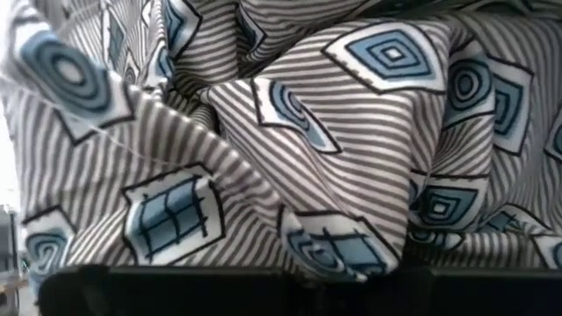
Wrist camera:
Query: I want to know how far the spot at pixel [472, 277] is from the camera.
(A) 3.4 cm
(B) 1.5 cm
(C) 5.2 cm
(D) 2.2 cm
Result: A
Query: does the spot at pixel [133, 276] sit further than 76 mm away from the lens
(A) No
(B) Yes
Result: A
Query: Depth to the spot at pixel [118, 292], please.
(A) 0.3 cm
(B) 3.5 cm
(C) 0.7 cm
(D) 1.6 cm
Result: B
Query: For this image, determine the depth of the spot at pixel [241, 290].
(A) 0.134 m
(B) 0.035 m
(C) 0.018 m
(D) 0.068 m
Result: B
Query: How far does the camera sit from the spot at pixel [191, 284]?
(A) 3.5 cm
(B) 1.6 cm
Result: A
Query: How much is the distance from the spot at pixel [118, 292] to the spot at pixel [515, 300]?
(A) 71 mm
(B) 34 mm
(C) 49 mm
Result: C
